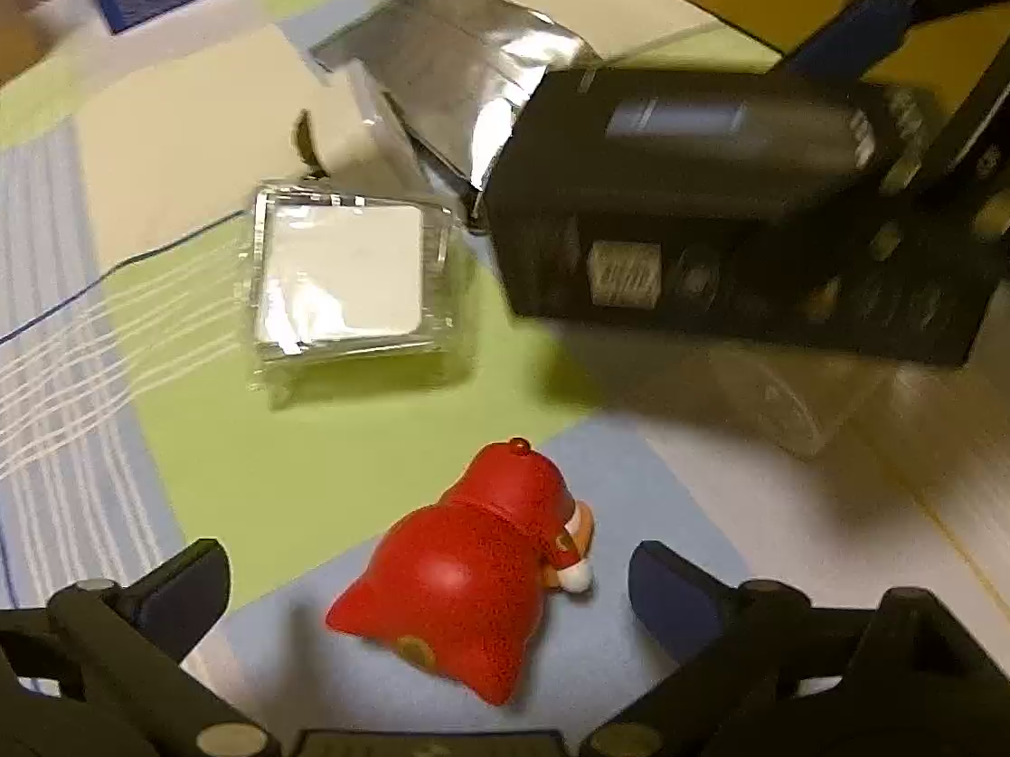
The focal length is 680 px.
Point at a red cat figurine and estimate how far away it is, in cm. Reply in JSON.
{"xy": [456, 581], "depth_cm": 15.6}
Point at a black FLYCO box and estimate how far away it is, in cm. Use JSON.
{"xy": [712, 205], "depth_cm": 13.5}
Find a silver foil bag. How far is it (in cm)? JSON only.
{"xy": [456, 54], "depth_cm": 27.5}
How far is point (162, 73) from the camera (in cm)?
38.1
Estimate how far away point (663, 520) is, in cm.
20.0
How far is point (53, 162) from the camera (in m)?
0.341
